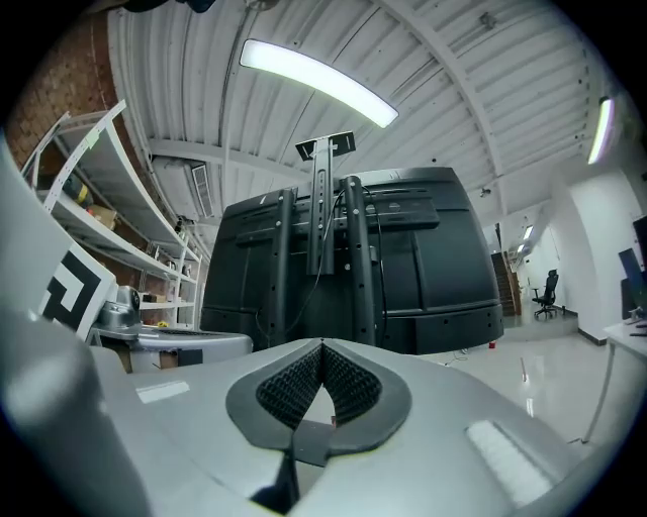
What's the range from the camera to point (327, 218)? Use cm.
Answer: I'd say 43.2 cm.
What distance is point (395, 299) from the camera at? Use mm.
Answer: Close to 398 mm.
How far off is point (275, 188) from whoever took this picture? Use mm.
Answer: The camera is 2237 mm from point (275, 188).
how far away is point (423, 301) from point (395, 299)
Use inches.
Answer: They're about 3.1 in apart.
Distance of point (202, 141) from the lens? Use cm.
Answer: Point (202, 141) sits about 126.8 cm away.
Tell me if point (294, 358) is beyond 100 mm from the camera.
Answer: No
